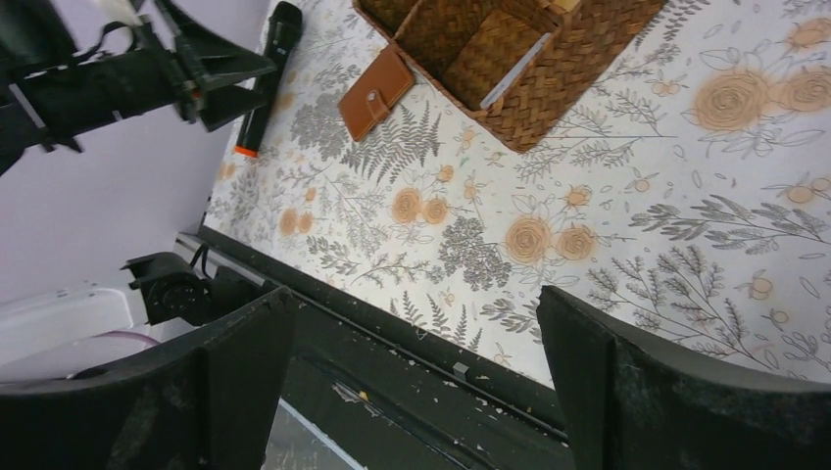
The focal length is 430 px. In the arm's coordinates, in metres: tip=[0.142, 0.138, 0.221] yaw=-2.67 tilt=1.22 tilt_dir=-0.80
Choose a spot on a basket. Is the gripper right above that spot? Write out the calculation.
Basket: pixel (463, 39)
Where the gripper would land: (604, 318)
Error right in the image ~ -0.107 m
Error up in the image ~ 0.289 m
Image right, in the arm's axes = (cos(yaw), sin(yaw)) = (cos(-2.67), sin(-2.67)) = (-0.891, -0.454)
Image up, in the arm's axes = (-sin(yaw), cos(yaw)) = (0.454, -0.891)
Move = error right * image right + error up * image up = -0.107 * (-0.891, -0.454) + 0.289 * (0.454, -0.891) = (0.227, -0.209) m
New position = tip + move = (0.142, 0.138) + (0.227, -0.209) = (0.369, -0.071) m
Length of the move = sqrt(0.227**2 + (-0.209)**2) = 0.309 m
Lined up (within 0.02 m)? 0.309 >= 0.02, so no
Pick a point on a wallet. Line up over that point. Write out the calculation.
Wallet: pixel (385, 82)
Where the gripper would land: (604, 318)
Error right in the image ~ -0.211 m
Error up in the image ~ 0.278 m
Image right, in the arm's axes = (cos(yaw), sin(yaw)) = (cos(-2.67), sin(-2.67)) = (-0.891, -0.454)
Image up, in the arm's axes = (-sin(yaw), cos(yaw)) = (0.454, -0.891)
Move = error right * image right + error up * image up = -0.211 * (-0.891, -0.454) + 0.278 * (0.454, -0.891) = (0.314, -0.152) m
New position = tip + move = (0.142, 0.138) + (0.314, -0.152) = (0.456, -0.014) m
Length of the move = sqrt(0.314**2 + (-0.152)**2) = 0.349 m
Already lined up (within 0.02 m)? 0.349 >= 0.02, so no
